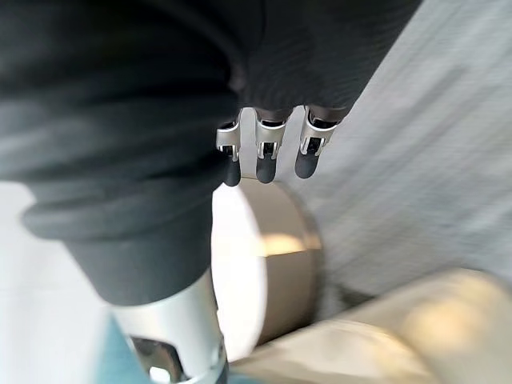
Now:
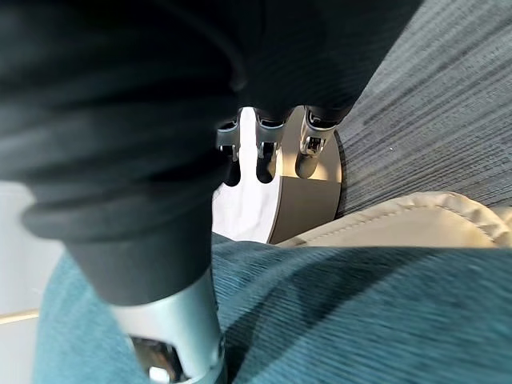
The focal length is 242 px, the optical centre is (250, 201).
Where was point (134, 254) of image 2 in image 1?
on the gripper
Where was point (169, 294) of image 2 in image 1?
on the gripper
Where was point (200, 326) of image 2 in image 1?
on the gripper
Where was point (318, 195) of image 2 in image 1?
[305, 264]
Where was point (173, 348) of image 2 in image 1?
on the gripper
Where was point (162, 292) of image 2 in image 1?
on the gripper
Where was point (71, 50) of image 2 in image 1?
on the gripper
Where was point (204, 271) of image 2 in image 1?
on the gripper
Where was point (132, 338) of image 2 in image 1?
on the gripper
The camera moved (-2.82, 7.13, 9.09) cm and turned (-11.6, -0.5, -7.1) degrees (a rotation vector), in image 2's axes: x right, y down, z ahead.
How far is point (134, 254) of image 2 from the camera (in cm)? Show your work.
Match in image 1: it moves with the camera, so can't triangulate
Depth by eye ~ 5.4 cm
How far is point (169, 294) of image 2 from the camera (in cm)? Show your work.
Match in image 1: it moves with the camera, so can't triangulate
Depth by eye ~ 6.1 cm
